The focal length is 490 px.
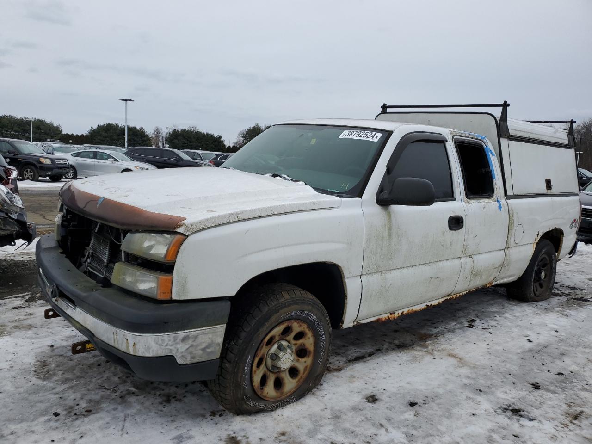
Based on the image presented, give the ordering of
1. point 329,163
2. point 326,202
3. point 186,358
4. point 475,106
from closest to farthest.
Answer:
point 186,358, point 326,202, point 329,163, point 475,106

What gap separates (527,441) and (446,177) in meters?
1.96

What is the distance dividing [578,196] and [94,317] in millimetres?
5722

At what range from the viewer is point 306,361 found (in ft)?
9.72

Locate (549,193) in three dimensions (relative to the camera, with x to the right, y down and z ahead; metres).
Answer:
(2.78, -0.32, 5.34)

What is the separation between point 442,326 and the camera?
4590 mm

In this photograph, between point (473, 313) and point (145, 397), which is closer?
point (145, 397)

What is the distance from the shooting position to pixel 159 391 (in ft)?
10.0

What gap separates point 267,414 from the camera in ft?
9.29

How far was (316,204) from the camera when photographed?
2887 millimetres

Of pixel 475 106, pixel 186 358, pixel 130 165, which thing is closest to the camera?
pixel 186 358

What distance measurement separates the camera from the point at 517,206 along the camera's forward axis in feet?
15.2

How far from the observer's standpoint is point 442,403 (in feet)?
10.1

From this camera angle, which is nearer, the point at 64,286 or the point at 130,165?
the point at 64,286

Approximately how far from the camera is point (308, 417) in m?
2.83

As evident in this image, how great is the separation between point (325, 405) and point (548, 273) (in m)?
3.85

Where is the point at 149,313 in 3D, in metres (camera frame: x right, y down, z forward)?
(-0.70, 0.43, 2.32)

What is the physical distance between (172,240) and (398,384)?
1903mm

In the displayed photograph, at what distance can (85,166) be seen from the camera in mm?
20469

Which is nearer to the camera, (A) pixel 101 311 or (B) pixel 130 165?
(A) pixel 101 311

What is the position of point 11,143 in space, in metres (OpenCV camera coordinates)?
(-10.88, -3.00, 18.67)

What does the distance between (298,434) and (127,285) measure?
122cm

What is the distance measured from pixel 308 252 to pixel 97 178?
166 centimetres
